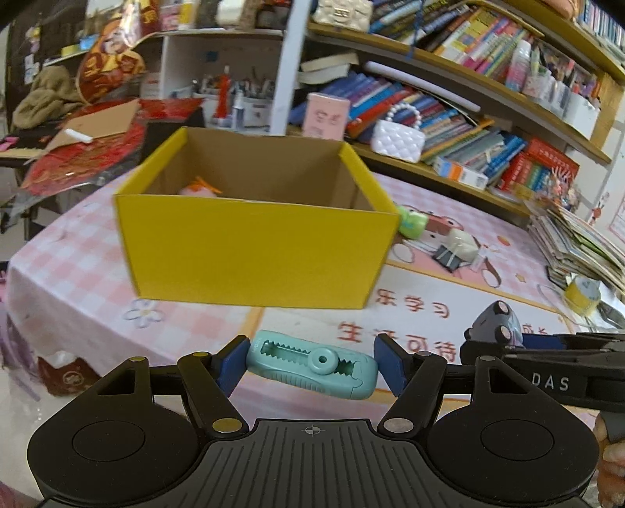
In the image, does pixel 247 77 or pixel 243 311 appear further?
pixel 247 77

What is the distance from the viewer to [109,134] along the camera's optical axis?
51.4cm

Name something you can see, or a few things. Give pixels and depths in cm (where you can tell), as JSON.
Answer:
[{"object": "yellow tape roll", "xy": [581, 291]}, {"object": "mint-green toothed clip", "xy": [312, 369], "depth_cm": 12.4}, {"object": "yellow cardboard box", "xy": [253, 254], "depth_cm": 23.6}]

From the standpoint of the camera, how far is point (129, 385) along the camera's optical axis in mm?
76

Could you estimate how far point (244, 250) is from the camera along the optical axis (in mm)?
232

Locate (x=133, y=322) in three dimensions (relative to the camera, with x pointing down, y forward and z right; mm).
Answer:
(49, 232, -168)

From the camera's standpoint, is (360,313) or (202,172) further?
(202,172)

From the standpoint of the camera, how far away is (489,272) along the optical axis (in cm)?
42.3

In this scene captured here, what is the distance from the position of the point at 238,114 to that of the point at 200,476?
2.720 ft

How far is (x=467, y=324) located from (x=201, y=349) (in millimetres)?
297

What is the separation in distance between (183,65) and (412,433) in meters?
1.034

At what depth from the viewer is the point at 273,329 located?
26.4 cm

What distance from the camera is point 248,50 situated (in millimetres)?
757

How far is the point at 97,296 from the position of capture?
0.789ft

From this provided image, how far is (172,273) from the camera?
0.239 metres

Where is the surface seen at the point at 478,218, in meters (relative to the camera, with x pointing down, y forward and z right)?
(-0.119, 0.602, 0.385)

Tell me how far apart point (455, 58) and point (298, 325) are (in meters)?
0.713

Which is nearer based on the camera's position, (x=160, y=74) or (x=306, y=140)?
(x=306, y=140)
